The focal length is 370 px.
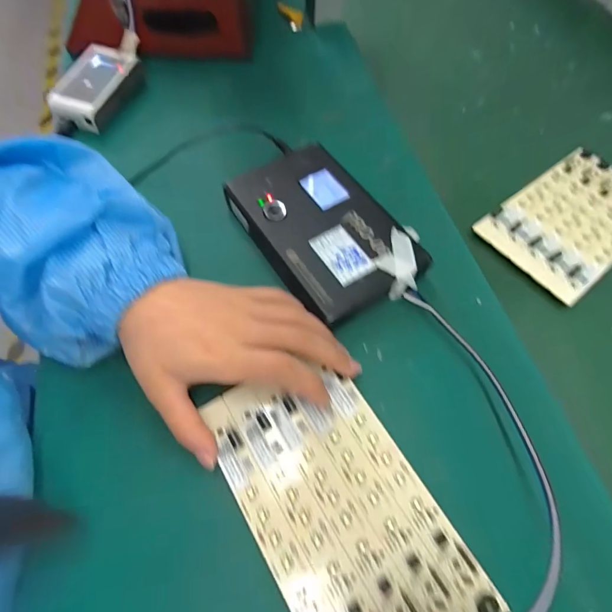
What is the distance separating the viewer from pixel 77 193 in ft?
0.945

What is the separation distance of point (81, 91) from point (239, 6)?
18.7 centimetres

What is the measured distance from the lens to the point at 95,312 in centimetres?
23.0

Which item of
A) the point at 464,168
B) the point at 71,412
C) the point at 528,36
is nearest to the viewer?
the point at 71,412

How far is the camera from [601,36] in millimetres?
488

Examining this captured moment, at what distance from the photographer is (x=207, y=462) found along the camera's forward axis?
228 mm

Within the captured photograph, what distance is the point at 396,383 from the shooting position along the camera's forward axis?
269 mm

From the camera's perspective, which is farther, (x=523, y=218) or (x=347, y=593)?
(x=523, y=218)

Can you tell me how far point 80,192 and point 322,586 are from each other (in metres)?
0.315

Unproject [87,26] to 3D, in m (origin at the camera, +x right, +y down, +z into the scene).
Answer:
(-0.234, -0.298, 0.399)

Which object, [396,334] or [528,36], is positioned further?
[528,36]

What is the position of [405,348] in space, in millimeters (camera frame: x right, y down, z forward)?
(73, 31, 273)

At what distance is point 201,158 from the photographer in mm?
343

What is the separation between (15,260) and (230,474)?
18.8 centimetres

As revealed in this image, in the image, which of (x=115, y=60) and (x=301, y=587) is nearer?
(x=301, y=587)

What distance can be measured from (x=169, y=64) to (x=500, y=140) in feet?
1.326

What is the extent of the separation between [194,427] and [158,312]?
0.074 m

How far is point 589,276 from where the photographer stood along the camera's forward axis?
0.313m

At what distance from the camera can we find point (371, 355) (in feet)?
0.896

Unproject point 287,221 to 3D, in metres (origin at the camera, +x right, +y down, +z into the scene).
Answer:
(-0.014, -0.067, 0.298)

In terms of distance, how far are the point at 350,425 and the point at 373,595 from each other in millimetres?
89

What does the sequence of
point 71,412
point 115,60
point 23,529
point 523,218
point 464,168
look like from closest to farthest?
point 23,529
point 71,412
point 523,218
point 115,60
point 464,168

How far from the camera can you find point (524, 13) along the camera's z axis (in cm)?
53.5
